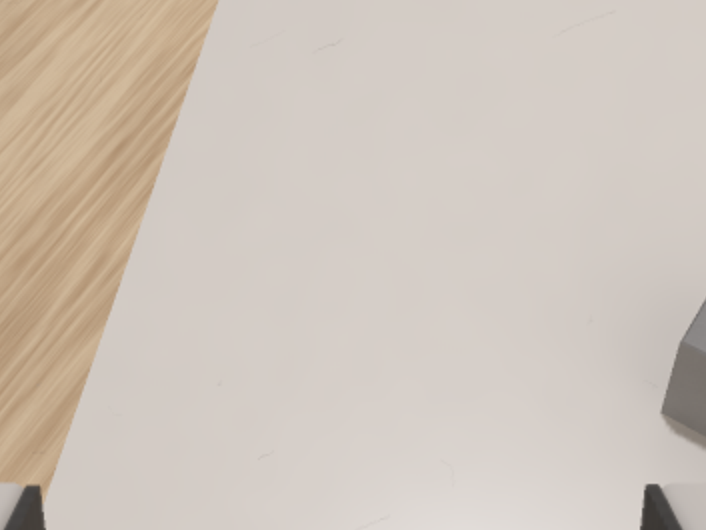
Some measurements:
**please estimate depth for the spot at [387, 31]
A) 11.8 cm
B) 31.4 cm
C) 51.2 cm
D) 19.3 cm**
B

**Is the spot at [417, 139] more in the foreground than the spot at [327, 469]?
A) Yes
B) No**
B

**distance from the spot at [387, 31] to the spot at [327, 469]?
A) 14.6 cm
B) 4.2 cm
C) 27.3 cm
D) 7.8 cm**
A

**Give me the range from the camera to the spot at [623, 251].
A) 37.8 cm
B) 55.1 cm
C) 17.9 cm
D) 26.0 cm**
D

**Straight-line distance, the spot at [133, 371] to the spot at [459, 159]?
A) 5.6 cm
B) 2.9 cm
C) 10.9 cm**
C

**Give an estimate of the distance between the spot at [623, 251] and the spot at [273, 349].
A) 45.6 cm
B) 9.6 cm
C) 20.9 cm**
B

**Estimate depth: the spot at [133, 371].
A) 4.7 cm
B) 14.8 cm
C) 26.3 cm
D) 8.3 cm**
C

